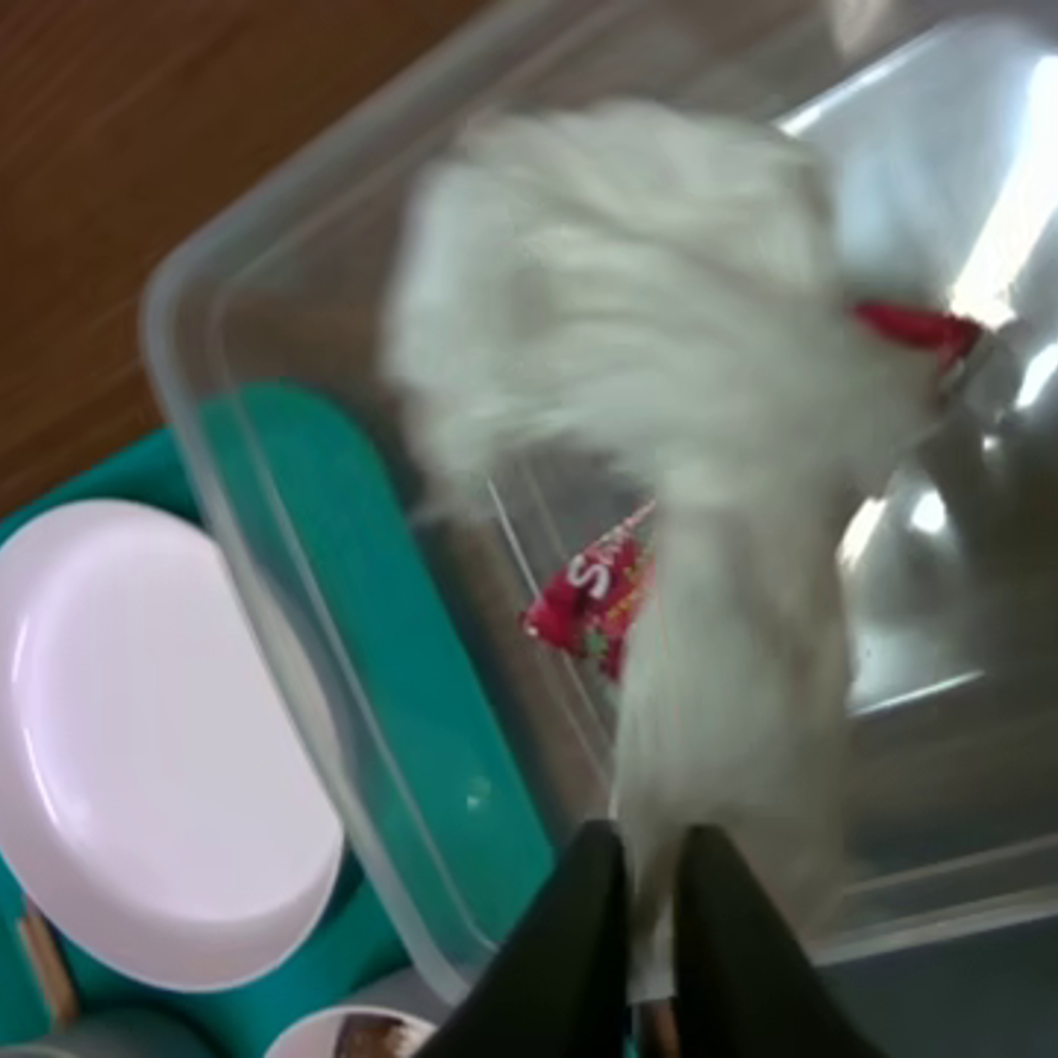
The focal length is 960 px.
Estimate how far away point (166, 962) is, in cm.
36.8
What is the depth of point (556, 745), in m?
0.312
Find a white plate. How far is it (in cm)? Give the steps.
Location: (163, 824)
Opposite edges: (29, 524), (234, 986)
Apparent span = √((234 - 29)² + (986 - 524)²) = 505 px
Actual span ≈ 19.0 cm
Depth = focal length × actual span / apparent span = 960 × 19.0 / 505 = 36.1 cm
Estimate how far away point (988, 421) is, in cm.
25.7
